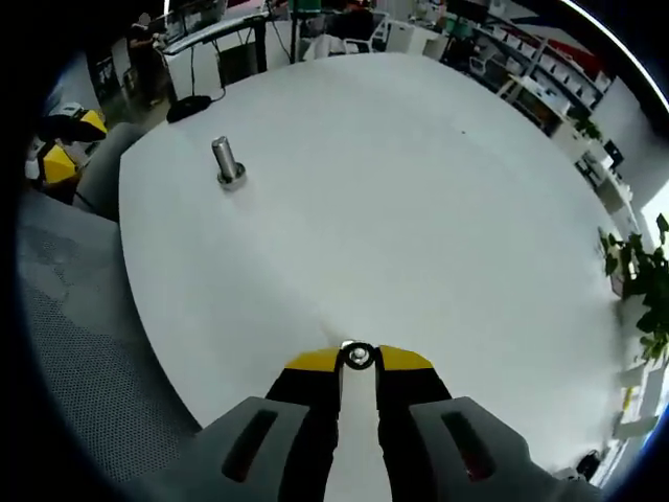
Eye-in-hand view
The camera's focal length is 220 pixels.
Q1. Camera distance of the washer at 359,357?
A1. around 10.9 centimetres

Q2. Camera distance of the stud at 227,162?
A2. around 20.4 centimetres

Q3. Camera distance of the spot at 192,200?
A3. around 22.5 centimetres

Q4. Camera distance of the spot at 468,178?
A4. around 29.2 centimetres

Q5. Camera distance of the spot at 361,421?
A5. around 14.9 centimetres

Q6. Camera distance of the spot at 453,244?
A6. around 23.5 centimetres

